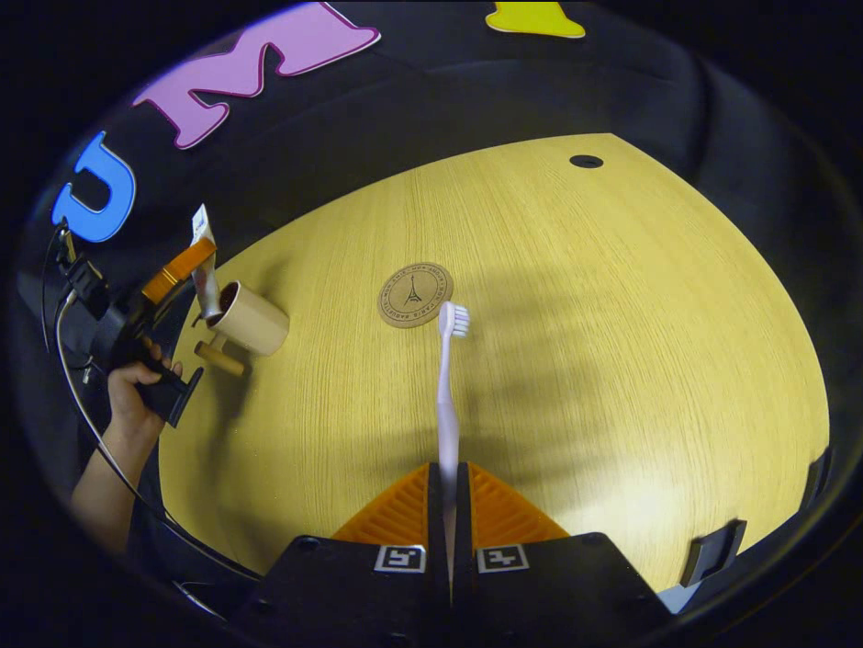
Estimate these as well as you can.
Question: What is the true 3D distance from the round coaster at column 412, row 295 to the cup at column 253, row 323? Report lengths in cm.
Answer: The cup at column 253, row 323 lies at a distance from the round coaster at column 412, row 295 of about 20.4 cm.

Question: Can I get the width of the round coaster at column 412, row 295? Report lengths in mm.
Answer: Width-wise, the round coaster at column 412, row 295 comes in at 94 mm.

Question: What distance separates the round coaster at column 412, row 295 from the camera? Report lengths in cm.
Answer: Relative to the camera, the round coaster at column 412, row 295 sits at a depth of 32.5 cm.

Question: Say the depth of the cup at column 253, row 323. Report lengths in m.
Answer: The estimated depth of the cup at column 253, row 323 from the camera is 0.317 m.

